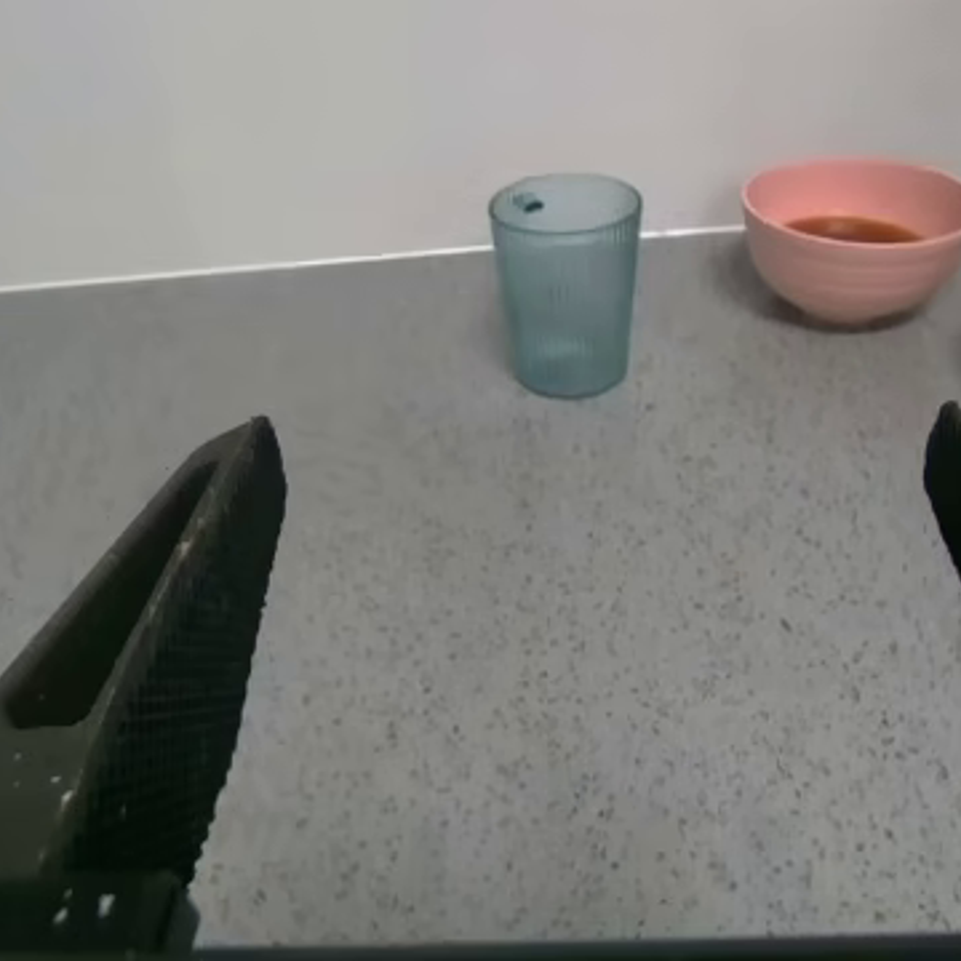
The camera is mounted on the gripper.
Grasp planning: width of the cup @ (567, 284)? Report lengths in cm.
Answer: 7.4
What's the overall length of the cup @ (567, 284)? Report lengths in cm.
Answer: 13.1
Distance of the bowl @ (863, 260) relative to the cup @ (567, 284)? Report lengths in cm.
Answer: 17.8
